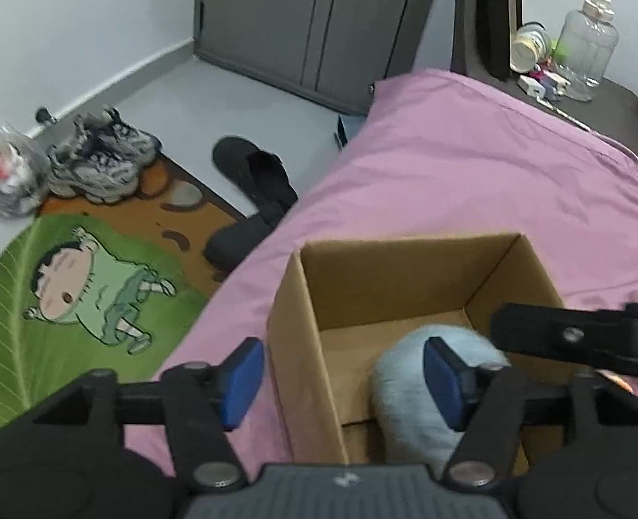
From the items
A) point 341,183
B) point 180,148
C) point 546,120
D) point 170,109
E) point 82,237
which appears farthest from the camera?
point 170,109

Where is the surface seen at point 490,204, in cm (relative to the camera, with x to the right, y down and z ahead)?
(17.7, -5.6, 42.6)

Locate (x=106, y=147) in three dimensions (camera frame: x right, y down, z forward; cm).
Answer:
(-51.9, -26.6, 95.0)

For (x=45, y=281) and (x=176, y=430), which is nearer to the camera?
(x=176, y=430)

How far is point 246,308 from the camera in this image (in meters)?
0.319

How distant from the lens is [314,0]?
44.94 inches

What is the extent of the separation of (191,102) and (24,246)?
69.7 centimetres

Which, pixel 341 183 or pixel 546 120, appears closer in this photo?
pixel 341 183

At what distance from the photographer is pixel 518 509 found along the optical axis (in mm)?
50

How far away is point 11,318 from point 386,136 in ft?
2.671

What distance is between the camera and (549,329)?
0.126 metres

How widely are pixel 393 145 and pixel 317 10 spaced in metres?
0.940

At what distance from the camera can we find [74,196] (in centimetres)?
96.0

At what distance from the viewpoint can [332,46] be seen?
122.6cm

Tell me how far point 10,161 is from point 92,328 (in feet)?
1.511

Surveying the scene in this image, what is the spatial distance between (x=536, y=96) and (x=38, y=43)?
1172 mm

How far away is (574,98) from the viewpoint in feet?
2.447

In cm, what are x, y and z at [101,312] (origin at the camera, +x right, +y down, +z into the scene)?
(-43.9, 11.0, 79.9)

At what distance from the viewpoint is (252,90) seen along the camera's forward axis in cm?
137.3

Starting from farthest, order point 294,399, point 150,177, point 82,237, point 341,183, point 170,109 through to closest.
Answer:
point 170,109 → point 150,177 → point 82,237 → point 341,183 → point 294,399

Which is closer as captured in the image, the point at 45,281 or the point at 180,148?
the point at 45,281

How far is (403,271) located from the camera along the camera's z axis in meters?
0.277

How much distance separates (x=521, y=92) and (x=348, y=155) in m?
0.469
